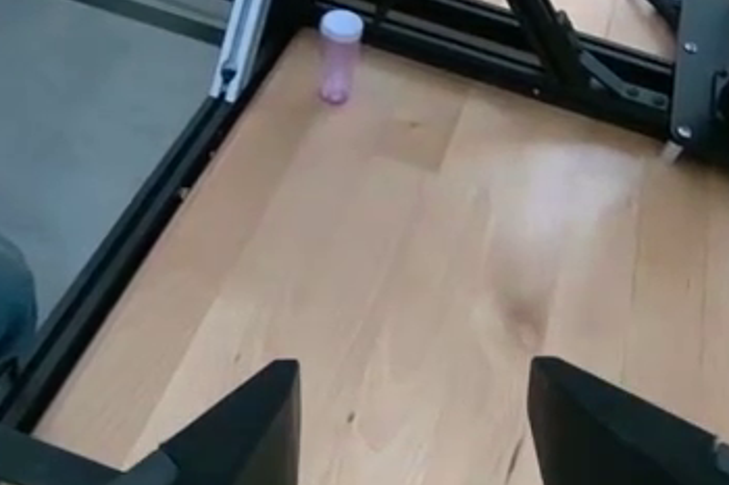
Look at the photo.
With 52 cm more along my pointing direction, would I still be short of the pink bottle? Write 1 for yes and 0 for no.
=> 0
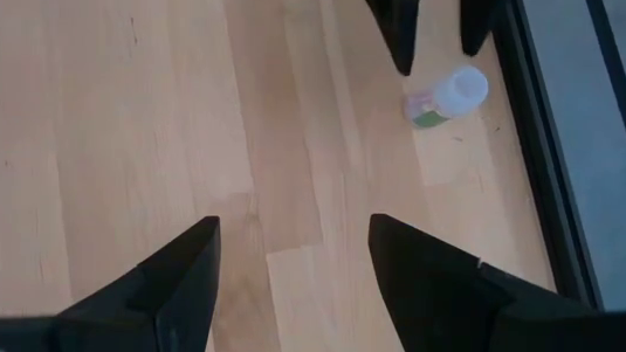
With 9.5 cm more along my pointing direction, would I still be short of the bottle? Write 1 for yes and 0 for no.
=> 1
